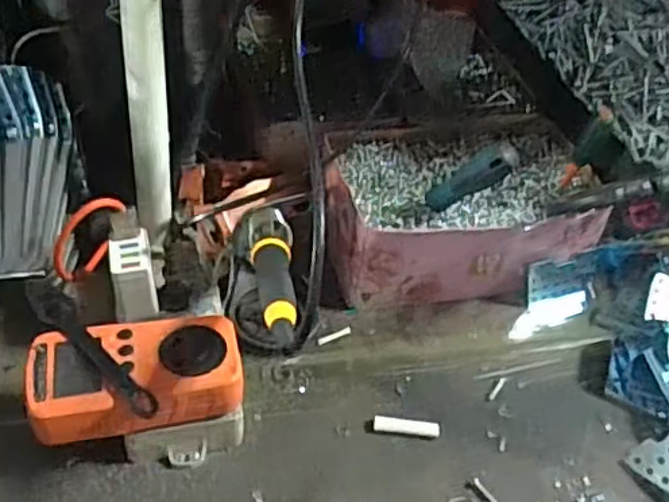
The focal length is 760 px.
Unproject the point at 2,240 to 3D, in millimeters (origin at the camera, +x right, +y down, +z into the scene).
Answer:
(-215, -7, 478)

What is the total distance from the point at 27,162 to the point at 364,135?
29.2 cm

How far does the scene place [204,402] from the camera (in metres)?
0.458

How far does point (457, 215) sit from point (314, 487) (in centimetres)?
24.9

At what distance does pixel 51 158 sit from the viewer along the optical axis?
1.695ft

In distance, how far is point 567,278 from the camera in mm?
685

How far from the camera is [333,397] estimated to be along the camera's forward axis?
539mm

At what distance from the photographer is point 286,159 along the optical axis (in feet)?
2.179

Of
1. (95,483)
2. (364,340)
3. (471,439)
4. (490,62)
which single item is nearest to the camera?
(95,483)

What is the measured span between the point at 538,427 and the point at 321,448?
16.0cm

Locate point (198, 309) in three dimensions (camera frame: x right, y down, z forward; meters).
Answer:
(-0.099, 0.043, 0.548)

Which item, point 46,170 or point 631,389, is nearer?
point 46,170

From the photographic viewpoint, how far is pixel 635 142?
663 mm

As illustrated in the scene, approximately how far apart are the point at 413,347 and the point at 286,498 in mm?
168

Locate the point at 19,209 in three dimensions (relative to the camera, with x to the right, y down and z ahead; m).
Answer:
(-0.207, -0.027, 0.487)

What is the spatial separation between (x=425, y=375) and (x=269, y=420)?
125mm

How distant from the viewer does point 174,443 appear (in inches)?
18.90

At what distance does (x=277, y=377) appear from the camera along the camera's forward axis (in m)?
0.548

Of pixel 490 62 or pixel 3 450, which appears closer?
pixel 3 450

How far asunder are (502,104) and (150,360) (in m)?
0.443

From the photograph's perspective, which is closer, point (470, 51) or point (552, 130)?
point (552, 130)

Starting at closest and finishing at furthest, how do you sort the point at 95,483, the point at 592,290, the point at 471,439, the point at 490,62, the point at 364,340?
the point at 95,483
the point at 471,439
the point at 364,340
the point at 592,290
the point at 490,62

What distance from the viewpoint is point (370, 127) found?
66.4cm
